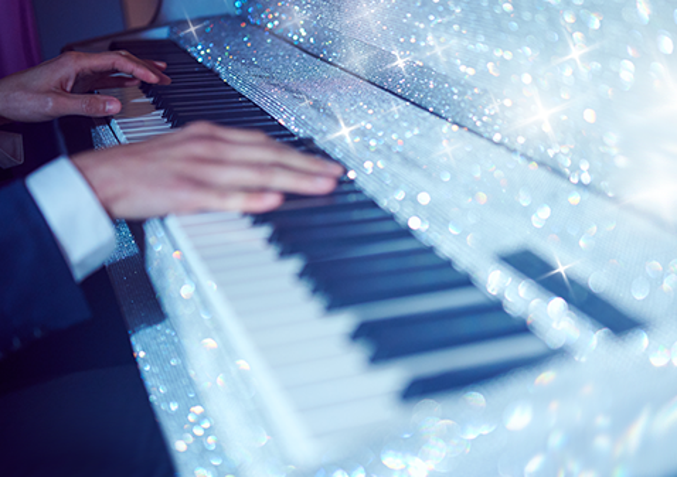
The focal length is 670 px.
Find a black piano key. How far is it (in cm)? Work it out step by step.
Position in the image: (436, 331)
Endpoints: (357, 334), (524, 322)
Size in the image = √((524 - 357)² + (334 - 322)²) = 167 px
Actual size ≈ 8.8 cm
Depth = focal length · actual size / size in the image = 670 · 8.8 / 167 = 35.3 cm
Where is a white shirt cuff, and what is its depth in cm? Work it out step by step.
Position in the image: (72, 215)
Endpoints: (48, 163), (98, 266)
Size in the image = √((98 - 48)² + (266 - 163)²) = 114 px
Actual size ≈ 7.9 cm
Depth = focal length · actual size / size in the image = 670 · 7.9 / 114 = 46.4 cm
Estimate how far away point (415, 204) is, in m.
0.436
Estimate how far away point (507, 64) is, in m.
0.474
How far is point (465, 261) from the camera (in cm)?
39.0
